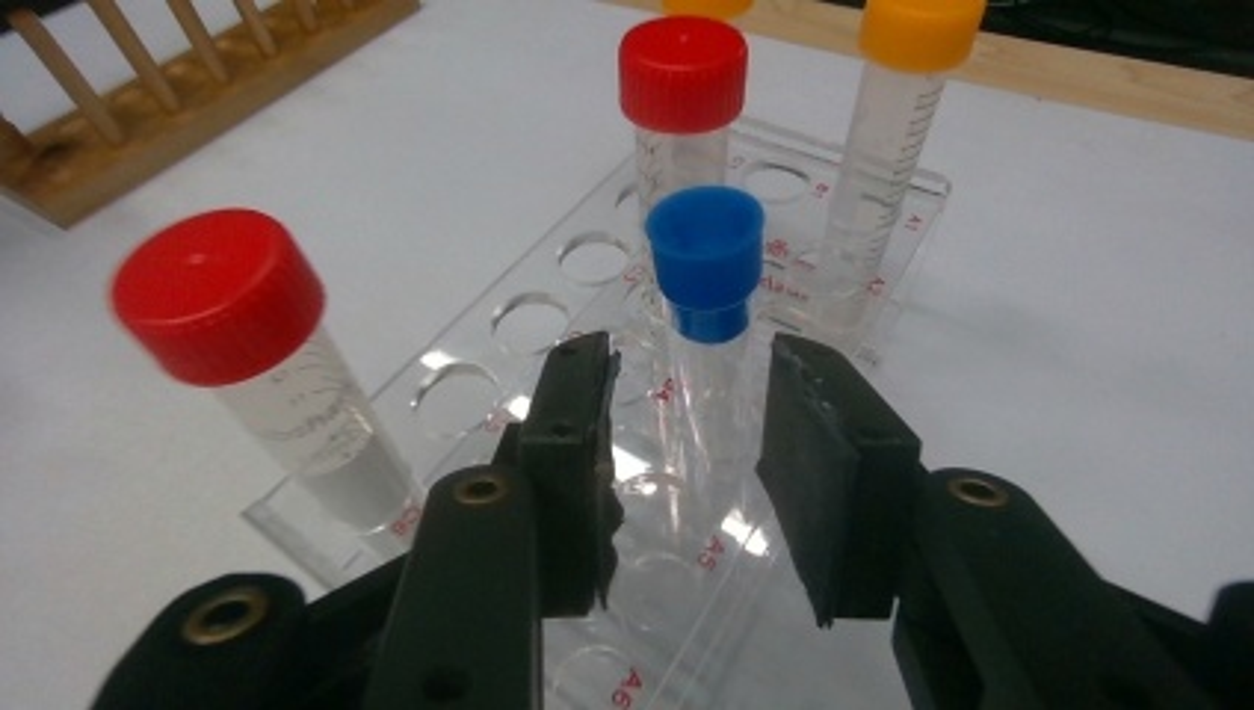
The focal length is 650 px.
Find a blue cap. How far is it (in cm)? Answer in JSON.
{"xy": [702, 226], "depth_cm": 8.8}
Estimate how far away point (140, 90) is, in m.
0.338
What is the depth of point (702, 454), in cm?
9.8
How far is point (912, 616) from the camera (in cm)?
7.3
